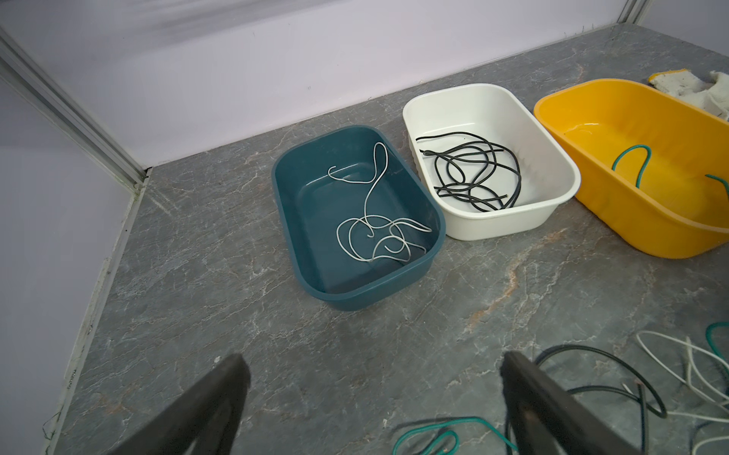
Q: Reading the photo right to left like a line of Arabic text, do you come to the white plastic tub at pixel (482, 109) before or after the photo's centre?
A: before
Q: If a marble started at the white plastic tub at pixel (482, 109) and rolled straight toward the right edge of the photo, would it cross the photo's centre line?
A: no
